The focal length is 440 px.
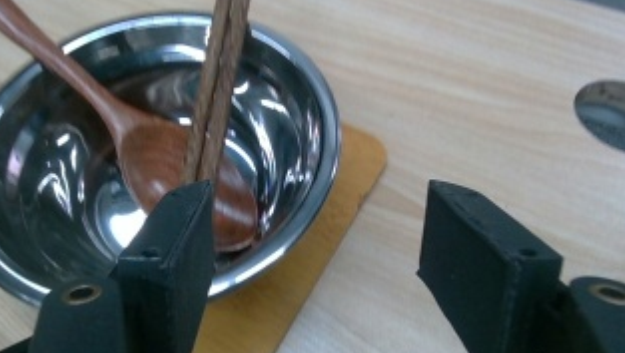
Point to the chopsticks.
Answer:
[224, 48]

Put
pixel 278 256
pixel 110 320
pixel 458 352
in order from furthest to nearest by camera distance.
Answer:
1. pixel 458 352
2. pixel 278 256
3. pixel 110 320

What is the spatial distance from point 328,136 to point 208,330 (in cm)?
8.5

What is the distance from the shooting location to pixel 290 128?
173mm

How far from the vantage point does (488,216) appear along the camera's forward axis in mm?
85

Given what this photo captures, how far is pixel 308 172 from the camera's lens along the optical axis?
0.151m

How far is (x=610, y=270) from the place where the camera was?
7.20 inches

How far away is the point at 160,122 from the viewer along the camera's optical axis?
17.8 centimetres

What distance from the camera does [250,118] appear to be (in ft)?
0.617

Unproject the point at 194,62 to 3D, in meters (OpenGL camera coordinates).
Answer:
(-0.054, 0.051, -0.194)

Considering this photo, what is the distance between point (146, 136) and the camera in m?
0.172

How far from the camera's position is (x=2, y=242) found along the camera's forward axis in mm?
129

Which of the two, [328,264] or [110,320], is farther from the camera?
[328,264]

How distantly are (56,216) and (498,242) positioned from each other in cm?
15.6

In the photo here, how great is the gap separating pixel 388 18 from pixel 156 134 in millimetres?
163

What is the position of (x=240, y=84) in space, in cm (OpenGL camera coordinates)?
(-3.2, 4.0, -18.9)

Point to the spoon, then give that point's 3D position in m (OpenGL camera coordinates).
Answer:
(162, 158), at (-0.060, 0.007, -0.171)

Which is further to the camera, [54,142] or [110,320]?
[54,142]

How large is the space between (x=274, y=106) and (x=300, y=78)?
0.017 m
